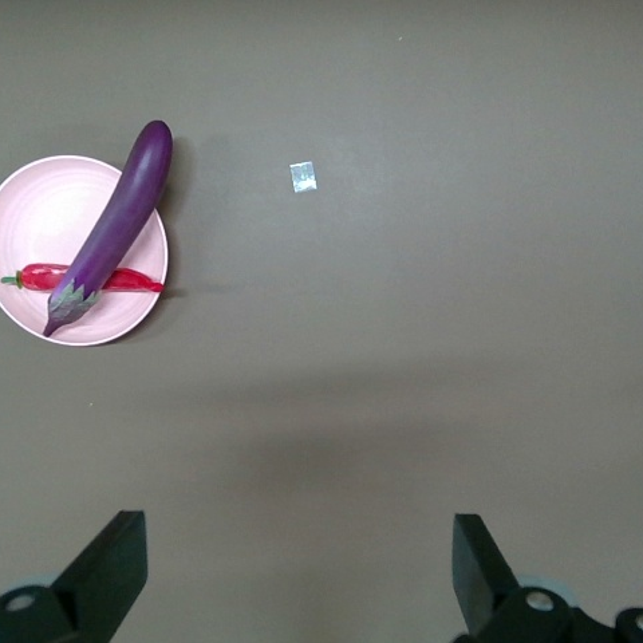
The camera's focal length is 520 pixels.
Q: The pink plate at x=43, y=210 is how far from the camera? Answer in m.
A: approx. 0.552m
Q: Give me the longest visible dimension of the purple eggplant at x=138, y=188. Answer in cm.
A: approx. 23.2cm
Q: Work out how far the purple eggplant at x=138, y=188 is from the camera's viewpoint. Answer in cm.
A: approx. 50.0cm
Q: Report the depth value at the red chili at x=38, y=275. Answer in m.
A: approx. 0.535m
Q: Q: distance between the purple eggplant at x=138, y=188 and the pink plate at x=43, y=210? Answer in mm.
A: approx. 133mm
